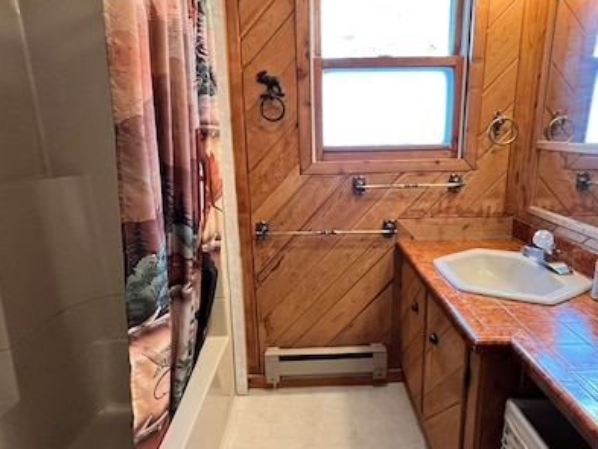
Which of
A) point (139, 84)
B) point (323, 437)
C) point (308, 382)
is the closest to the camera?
point (139, 84)

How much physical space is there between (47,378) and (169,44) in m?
1.42

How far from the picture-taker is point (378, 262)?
2.11 m

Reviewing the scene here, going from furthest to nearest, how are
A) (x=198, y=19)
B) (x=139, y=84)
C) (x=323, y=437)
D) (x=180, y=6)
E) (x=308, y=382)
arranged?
(x=308, y=382), (x=323, y=437), (x=198, y=19), (x=180, y=6), (x=139, y=84)

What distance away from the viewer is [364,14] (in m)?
1.92

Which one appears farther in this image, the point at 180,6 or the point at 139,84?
the point at 180,6

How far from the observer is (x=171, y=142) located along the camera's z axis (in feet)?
4.24

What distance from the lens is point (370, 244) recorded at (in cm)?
208

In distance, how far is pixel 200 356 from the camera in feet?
6.02

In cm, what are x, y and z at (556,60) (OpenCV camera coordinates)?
(110, -70, 167)

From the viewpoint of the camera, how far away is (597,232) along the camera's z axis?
1449 millimetres

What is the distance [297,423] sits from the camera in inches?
77.5

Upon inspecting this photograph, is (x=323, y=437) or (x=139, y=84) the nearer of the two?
(x=139, y=84)

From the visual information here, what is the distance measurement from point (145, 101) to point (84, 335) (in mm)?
1330

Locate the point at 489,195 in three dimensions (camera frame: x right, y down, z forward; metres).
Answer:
(0.97, -0.15, 2.01)

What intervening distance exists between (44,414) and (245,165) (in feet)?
4.39

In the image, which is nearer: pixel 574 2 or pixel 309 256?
pixel 574 2

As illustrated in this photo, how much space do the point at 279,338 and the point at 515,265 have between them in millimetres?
1245

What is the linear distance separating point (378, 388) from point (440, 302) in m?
1.01

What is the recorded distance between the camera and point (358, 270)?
212 centimetres

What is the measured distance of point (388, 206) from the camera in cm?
203

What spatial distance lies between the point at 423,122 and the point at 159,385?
164cm

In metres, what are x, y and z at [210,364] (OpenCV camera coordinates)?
(-0.38, 0.61, 1.79)
